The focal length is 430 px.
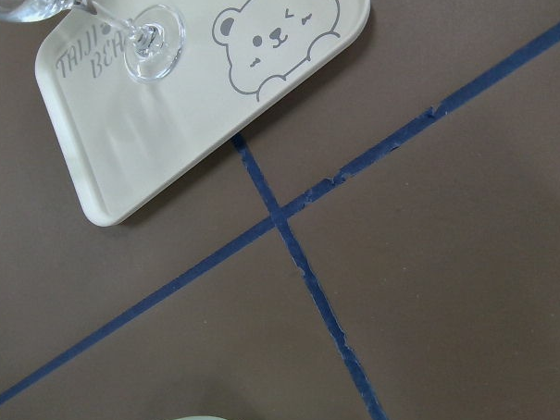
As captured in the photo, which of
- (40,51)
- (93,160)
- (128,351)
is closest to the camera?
(128,351)

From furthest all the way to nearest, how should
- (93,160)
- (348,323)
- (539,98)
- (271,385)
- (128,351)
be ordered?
(93,160) → (128,351) → (271,385) → (348,323) → (539,98)

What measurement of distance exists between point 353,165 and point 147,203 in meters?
0.191

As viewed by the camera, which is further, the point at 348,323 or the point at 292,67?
the point at 292,67

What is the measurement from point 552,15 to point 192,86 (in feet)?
0.872

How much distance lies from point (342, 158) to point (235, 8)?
0.161 m

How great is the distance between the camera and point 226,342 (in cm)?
33.9

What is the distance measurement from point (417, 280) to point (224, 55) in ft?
0.771

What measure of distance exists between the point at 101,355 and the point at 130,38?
11.49 inches

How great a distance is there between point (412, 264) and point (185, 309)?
0.621ft

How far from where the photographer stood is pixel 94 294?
407 mm

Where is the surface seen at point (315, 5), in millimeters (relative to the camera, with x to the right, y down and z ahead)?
(27, -155, 322)

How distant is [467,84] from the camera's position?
273 millimetres

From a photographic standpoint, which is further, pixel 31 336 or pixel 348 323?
pixel 31 336

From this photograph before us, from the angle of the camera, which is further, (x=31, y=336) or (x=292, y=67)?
(x=31, y=336)

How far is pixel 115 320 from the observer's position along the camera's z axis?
393mm

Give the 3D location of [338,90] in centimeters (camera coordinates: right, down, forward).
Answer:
(4.3, -8.7, 31.2)

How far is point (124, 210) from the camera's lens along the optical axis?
1.272ft

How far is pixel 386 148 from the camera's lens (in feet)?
0.962

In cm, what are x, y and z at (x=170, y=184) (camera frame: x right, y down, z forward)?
(-9.5, -2.2, 37.4)

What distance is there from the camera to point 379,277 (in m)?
0.289

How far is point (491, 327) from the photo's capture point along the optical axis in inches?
10.14

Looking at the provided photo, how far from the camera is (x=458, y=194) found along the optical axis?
0.889 feet
